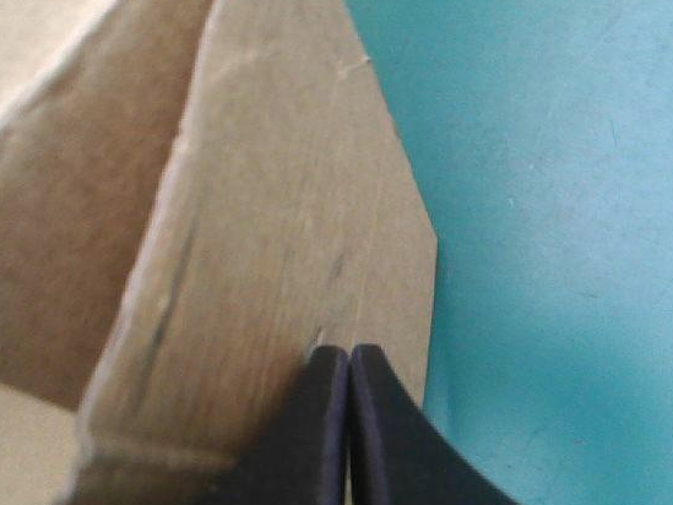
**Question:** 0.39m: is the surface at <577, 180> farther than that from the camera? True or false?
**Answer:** False.

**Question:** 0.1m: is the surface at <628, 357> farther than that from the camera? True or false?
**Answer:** True.

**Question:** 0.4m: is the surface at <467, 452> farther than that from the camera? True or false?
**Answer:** False.

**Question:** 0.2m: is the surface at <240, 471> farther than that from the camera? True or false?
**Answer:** False.

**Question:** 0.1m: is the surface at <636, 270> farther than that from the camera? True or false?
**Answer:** True.

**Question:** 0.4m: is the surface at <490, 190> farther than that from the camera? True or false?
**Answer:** False.

